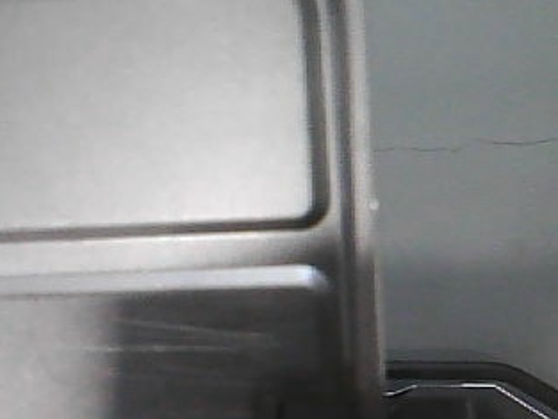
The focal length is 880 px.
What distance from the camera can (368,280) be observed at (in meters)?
0.127

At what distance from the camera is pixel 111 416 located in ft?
0.450

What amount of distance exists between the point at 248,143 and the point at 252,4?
20 millimetres

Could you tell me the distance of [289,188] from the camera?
0.129 metres

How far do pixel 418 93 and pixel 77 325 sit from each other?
0.860 metres

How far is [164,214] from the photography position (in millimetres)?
133

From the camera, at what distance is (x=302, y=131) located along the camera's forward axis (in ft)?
0.421

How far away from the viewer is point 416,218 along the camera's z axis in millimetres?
987

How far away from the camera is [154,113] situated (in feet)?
0.434

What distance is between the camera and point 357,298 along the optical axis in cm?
12.8

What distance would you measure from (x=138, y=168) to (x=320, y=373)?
0.047 m

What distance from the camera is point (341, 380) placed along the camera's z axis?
0.128m

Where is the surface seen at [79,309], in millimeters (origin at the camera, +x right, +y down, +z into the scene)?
(-30, 15, 137)

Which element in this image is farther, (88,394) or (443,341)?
(443,341)

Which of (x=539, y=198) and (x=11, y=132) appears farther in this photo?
(x=539, y=198)

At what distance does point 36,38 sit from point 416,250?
0.883 metres

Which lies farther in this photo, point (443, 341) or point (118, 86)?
point (443, 341)

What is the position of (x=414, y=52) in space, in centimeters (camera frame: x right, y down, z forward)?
(14.9, -17.3, 96.0)

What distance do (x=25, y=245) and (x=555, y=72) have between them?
0.879 meters

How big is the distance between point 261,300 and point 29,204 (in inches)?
1.50

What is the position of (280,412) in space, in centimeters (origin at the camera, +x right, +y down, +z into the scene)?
(0.0, 2.2, 9.3)
